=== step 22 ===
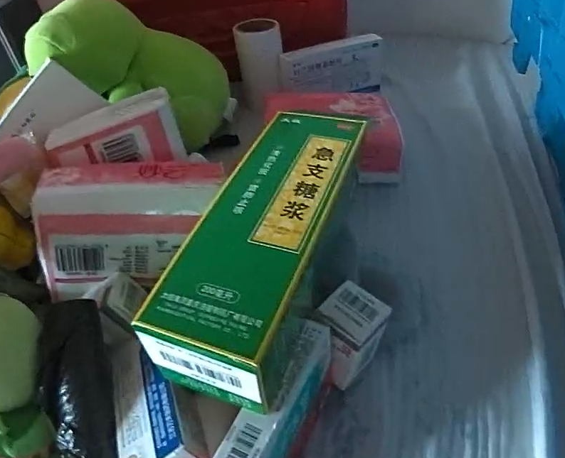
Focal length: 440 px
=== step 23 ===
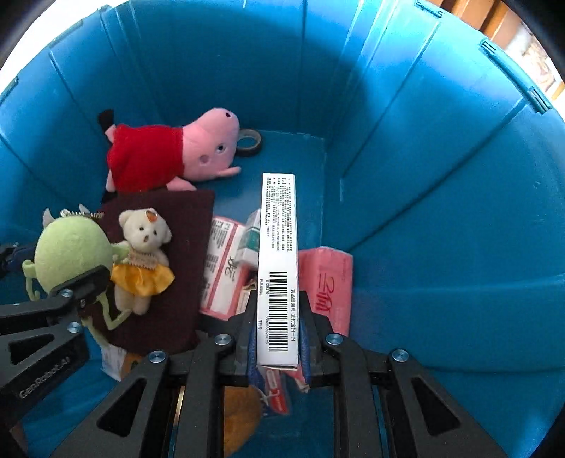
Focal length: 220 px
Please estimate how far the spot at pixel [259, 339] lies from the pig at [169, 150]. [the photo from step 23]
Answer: 0.247m
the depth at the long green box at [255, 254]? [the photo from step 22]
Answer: 0.177m
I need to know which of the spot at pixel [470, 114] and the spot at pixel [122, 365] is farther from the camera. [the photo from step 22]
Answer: the spot at pixel [470, 114]
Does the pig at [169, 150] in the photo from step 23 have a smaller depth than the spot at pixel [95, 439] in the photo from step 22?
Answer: no
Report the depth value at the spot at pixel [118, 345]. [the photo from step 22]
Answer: 0.242m
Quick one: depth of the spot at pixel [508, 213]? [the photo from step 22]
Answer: 0.344m
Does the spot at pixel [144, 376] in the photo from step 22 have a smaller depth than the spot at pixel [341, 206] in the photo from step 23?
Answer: yes
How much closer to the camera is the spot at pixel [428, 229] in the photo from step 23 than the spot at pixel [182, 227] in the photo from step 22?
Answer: 0.151m
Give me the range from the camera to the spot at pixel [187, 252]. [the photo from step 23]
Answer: 0.225m
